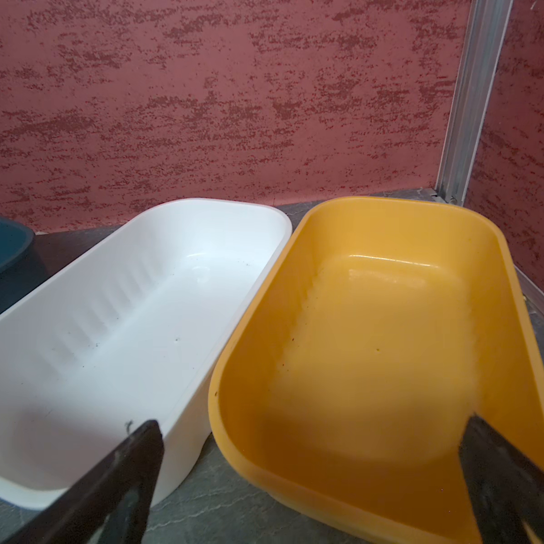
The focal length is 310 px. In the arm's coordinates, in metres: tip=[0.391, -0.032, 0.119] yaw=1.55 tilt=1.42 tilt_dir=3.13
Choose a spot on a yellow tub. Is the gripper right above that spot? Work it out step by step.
Yellow tub: at (383, 341)
Going straight down, the gripper lands at: (313, 497)
Offset right in the image ≈ 0.057 m
Offset up in the image ≈ 0.118 m
Image right, in the arm's axes = (cos(yaw), sin(yaw)) = (cos(1.55), sin(1.55)) = (0.021, 1.000)
Image up, in the arm's axes = (-sin(yaw), cos(yaw)) = (-1.000, 0.021)
Move = offset right × image right + offset up × image up = 0.057 × (0.021, 1.000) + 0.118 × (-1.000, 0.021) = (-0.117, 0.059) m
Target = tip + move = (0.391, -0.032) + (-0.117, 0.059) = (0.274, 0.027) m
Length of the move = √((-0.117)² + 0.059²) = 0.131 m
Lined up (within 0.02 m)? 0.131 ≥ 0.02, so no
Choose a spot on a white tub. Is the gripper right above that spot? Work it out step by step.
White tub: at (96, 357)
Going straight down, the gripper lands at: (313, 497)
Offset right in the image ≈ -0.182 m
Offset up in the image ≈ 0.120 m
Image right, in the arm's axes = (cos(yaw), sin(yaw)) = (cos(1.55), sin(1.55)) = (0.021, 1.000)
Image up, in the arm's axes = (-sin(yaw), cos(yaw)) = (-1.000, 0.021)
Move = offset right × image right + offset up × image up = -0.182 × (0.021, 1.000) + 0.120 × (-1.000, 0.021) = (-0.124, -0.179) m
Target = tip + move = (0.391, -0.032) + (-0.124, -0.179) = (0.267, -0.211) m
Length of the move = √((-0.124)² + (-0.179)²) = 0.218 m
Lined up (within 0.02 m)? 0.218 ≥ 0.02, so no
